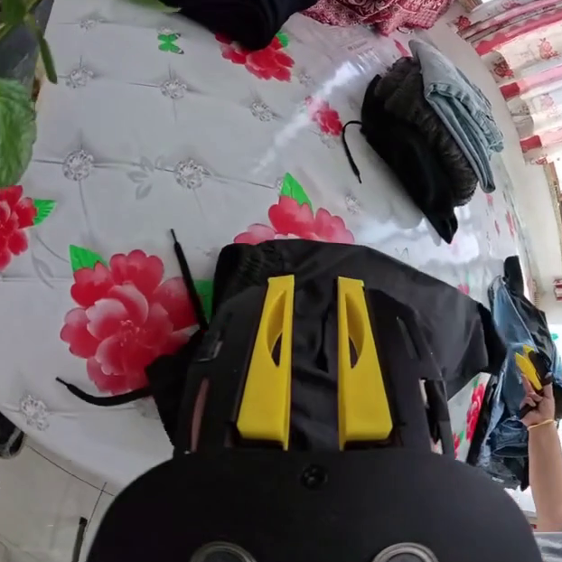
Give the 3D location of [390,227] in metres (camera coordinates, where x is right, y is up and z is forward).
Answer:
(0.212, 0.106, 0.456)

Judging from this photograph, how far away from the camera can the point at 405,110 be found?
379 mm

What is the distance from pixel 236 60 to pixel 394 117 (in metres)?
0.310

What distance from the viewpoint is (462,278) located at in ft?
2.118

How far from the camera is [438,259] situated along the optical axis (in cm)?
56.1

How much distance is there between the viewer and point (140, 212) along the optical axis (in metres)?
0.243

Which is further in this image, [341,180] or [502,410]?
[502,410]

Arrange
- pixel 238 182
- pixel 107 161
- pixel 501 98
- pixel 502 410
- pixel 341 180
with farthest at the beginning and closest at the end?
pixel 501 98 → pixel 502 410 → pixel 341 180 → pixel 238 182 → pixel 107 161

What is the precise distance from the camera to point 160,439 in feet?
0.720

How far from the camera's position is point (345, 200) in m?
0.395

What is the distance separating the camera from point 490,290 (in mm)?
795

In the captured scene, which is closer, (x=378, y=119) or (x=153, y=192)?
(x=153, y=192)

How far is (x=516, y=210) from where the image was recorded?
1.539 meters

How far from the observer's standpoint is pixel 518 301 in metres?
0.867

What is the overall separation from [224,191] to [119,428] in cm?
28.3

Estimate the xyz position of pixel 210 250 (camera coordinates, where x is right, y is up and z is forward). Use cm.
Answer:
(-7.9, 3.4, 28.0)

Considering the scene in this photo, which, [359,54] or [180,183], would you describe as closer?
[180,183]

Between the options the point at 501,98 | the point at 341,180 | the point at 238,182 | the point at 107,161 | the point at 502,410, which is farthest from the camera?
the point at 501,98

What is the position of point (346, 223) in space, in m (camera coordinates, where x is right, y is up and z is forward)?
(0.103, 0.092, 0.390)

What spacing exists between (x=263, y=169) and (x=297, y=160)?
0.064m

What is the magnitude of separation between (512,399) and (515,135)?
1.771 metres

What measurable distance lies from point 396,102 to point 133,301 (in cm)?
53.3

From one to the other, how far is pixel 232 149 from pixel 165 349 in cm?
24.9
